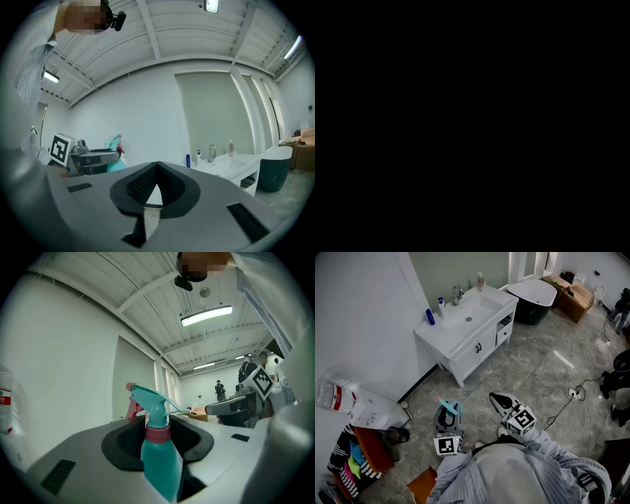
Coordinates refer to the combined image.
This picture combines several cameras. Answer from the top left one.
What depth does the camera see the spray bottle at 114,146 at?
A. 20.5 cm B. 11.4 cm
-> A. 20.5 cm
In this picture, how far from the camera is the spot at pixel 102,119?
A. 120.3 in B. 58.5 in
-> B. 58.5 in
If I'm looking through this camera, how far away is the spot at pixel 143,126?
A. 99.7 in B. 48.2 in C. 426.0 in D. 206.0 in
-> B. 48.2 in
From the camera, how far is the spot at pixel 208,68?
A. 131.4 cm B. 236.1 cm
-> A. 131.4 cm
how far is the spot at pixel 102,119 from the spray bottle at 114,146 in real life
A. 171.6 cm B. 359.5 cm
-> A. 171.6 cm
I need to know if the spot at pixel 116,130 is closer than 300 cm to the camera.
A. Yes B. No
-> A. Yes
